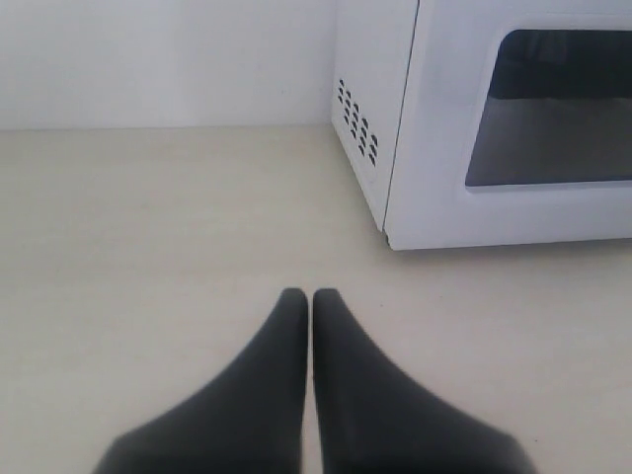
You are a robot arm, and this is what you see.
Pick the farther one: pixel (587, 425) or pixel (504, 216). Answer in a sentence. Pixel (504, 216) lies farther out.
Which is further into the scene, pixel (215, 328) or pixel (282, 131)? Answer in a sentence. Pixel (282, 131), it's more distant.
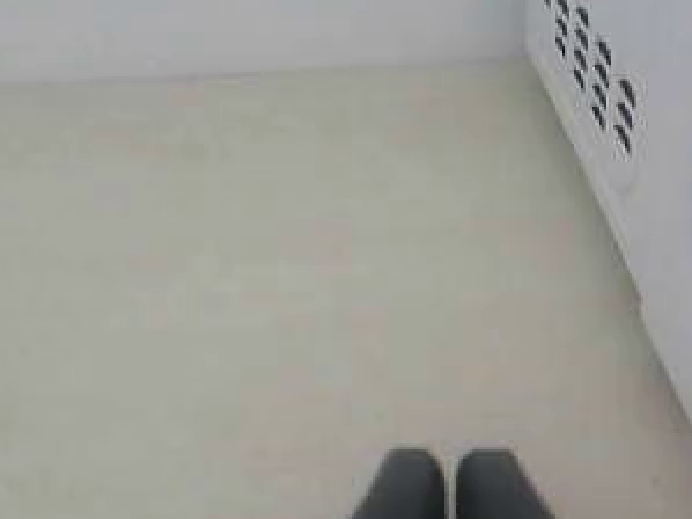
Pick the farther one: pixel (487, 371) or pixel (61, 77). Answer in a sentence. Pixel (61, 77) lies farther out.
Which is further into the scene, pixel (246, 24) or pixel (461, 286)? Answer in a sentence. Pixel (246, 24), it's more distant.
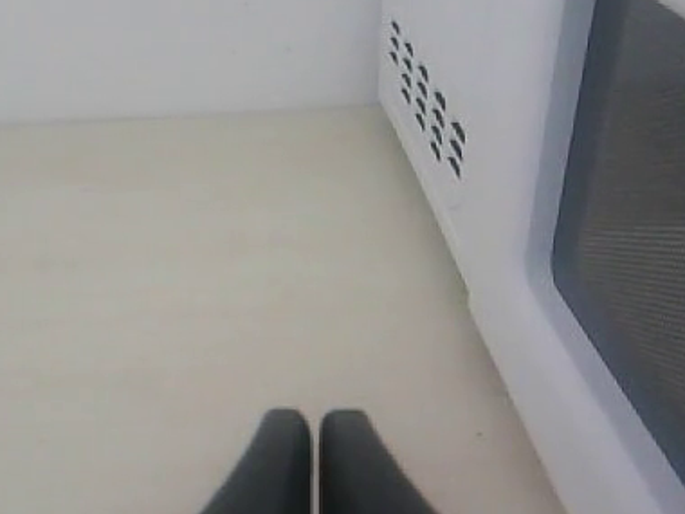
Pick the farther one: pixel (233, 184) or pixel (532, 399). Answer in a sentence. Pixel (233, 184) lies farther out.
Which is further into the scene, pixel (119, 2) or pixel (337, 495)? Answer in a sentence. Pixel (119, 2), it's more distant.
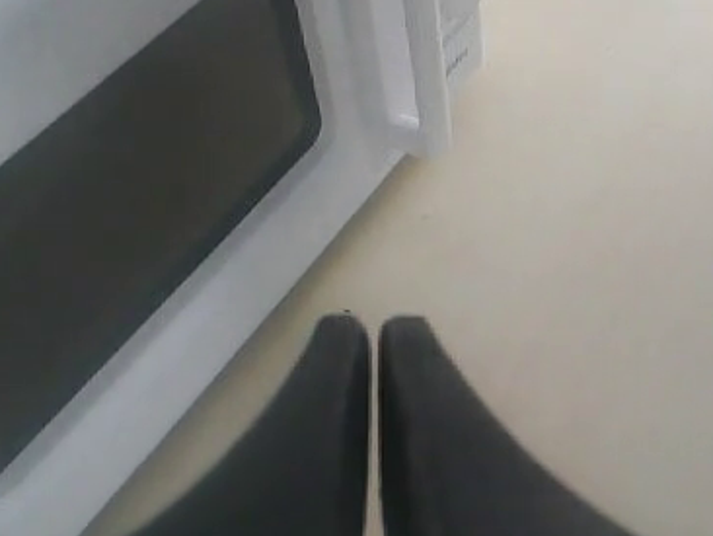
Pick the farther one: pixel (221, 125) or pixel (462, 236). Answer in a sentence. Pixel (462, 236) lies farther out.
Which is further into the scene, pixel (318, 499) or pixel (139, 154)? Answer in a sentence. Pixel (139, 154), it's more distant.
